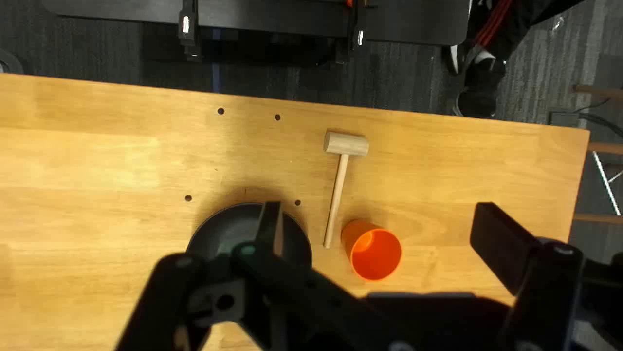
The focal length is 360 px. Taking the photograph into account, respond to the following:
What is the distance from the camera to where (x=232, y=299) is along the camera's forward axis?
11.4cm

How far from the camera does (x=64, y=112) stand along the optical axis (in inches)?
18.63

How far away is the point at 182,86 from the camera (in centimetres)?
122.1

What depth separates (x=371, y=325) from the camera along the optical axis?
0.242ft

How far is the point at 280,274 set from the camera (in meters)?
0.10

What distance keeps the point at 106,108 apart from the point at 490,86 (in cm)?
129.6

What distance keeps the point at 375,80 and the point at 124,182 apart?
1.06 meters

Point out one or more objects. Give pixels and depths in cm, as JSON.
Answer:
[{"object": "wooden mallet", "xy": [345, 145], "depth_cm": 53.2}, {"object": "cup", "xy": [374, 253], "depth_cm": 59.1}, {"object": "bowl", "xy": [219, 231], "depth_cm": 51.2}]

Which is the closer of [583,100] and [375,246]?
[375,246]

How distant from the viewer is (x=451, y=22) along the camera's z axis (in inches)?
24.02

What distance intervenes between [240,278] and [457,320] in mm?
61

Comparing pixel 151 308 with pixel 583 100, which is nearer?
pixel 151 308

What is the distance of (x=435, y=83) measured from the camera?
141.2 cm

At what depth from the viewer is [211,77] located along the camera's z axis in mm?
1236

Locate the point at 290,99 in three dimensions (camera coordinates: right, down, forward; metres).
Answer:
(-0.085, -0.284, 1.301)

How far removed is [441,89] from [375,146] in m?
0.99

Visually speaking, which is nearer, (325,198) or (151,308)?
(151,308)

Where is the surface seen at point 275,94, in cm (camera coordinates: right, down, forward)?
(-13.6, -29.6, 128.7)
